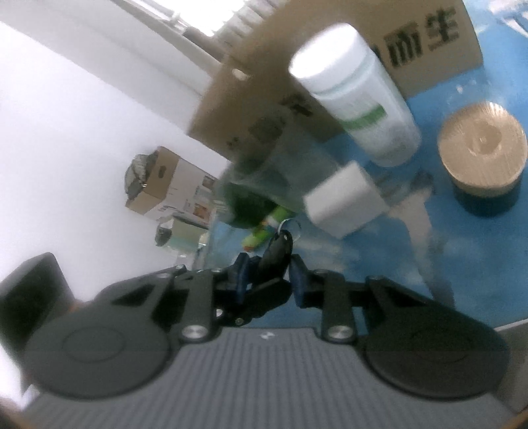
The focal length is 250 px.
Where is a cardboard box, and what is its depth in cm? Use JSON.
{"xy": [177, 188], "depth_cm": 142.6}
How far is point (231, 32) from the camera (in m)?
2.002
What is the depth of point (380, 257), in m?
0.172
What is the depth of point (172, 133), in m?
1.269
